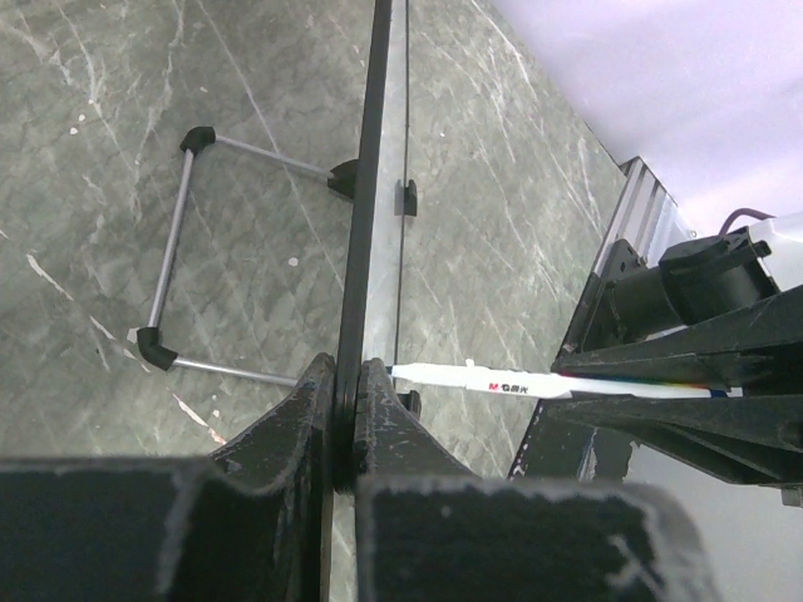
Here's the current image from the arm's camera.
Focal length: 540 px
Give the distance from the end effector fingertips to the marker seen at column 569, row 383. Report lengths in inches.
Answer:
4.0 in.
